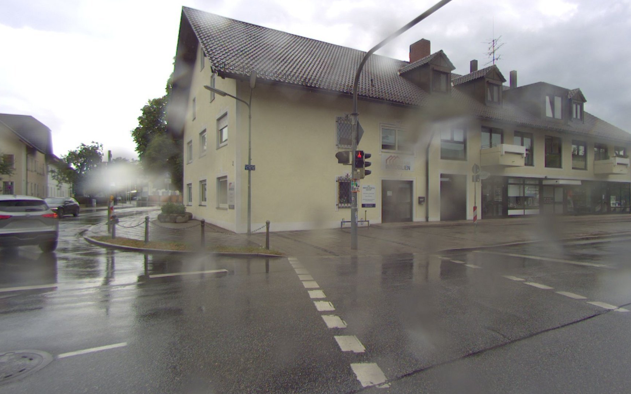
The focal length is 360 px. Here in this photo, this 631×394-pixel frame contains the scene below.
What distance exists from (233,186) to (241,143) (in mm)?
1704

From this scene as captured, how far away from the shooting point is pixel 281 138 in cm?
1576

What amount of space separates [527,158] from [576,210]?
21.0ft

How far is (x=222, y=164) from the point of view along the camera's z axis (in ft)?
53.7

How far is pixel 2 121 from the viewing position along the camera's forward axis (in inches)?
1779

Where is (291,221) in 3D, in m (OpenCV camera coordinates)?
(-1.05, 1.01, 15.97)

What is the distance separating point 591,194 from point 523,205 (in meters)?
15.6

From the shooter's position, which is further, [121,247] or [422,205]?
[422,205]

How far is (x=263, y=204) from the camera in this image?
1536cm

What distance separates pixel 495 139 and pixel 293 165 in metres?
14.4

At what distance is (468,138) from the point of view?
70.8ft

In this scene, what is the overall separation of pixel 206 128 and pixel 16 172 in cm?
4289

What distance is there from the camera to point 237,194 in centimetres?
1483

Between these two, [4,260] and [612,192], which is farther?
[612,192]

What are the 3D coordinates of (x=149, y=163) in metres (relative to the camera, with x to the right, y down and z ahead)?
(-12.90, -2.51, 28.27)

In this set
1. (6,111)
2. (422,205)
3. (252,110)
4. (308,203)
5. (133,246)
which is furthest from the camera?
(6,111)

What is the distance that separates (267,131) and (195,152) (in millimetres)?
8063

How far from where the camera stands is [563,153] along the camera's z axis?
26723 millimetres

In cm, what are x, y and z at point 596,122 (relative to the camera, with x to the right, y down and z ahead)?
(2469, -629, 3151)

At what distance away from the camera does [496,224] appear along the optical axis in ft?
61.4

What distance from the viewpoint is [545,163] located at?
83.7 ft

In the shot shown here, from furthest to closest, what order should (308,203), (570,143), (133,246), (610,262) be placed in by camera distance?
(570,143) → (308,203) → (133,246) → (610,262)

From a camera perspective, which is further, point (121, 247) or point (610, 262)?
point (121, 247)
